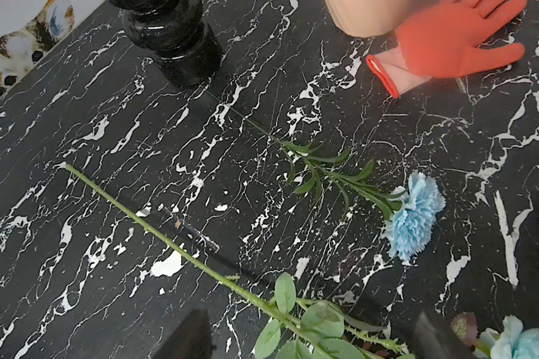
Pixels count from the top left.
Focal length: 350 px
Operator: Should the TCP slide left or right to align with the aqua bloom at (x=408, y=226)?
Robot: In the photo, the aqua bloom at (x=408, y=226) is found to the right of the gripper.
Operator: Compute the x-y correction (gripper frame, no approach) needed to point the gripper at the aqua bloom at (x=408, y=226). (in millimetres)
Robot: The alignment correction needed for the aqua bloom at (x=408, y=226) in the gripper frame is 77 millimeters to the right and 110 millimeters down.
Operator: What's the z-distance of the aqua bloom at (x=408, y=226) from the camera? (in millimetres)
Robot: From the lens, the aqua bloom at (x=408, y=226) is about 290 millimeters away.
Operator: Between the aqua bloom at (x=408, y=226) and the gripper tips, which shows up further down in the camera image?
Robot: In the camera image, the gripper tips appear further down.
